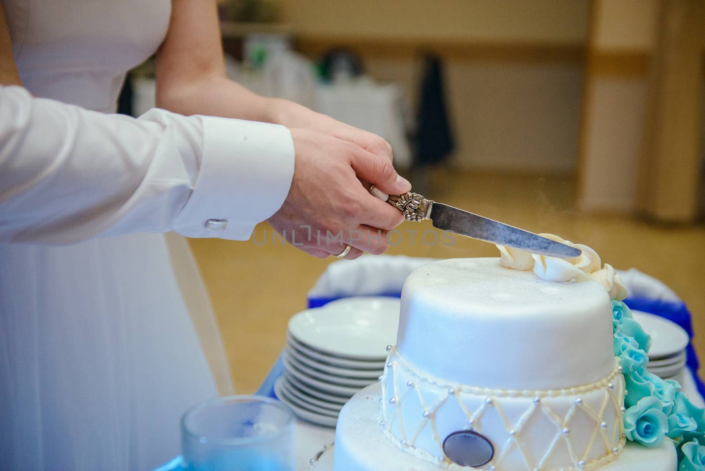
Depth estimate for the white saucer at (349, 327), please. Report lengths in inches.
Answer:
Estimated at 41.5 inches.
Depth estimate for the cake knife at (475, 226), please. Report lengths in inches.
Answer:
Estimated at 32.7 inches.
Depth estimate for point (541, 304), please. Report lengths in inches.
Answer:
Estimated at 28.7 inches.
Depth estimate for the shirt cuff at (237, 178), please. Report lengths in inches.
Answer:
Estimated at 30.5 inches.
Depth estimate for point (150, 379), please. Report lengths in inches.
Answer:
Estimated at 40.7 inches.
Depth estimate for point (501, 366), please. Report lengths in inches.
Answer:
Estimated at 28.5 inches.
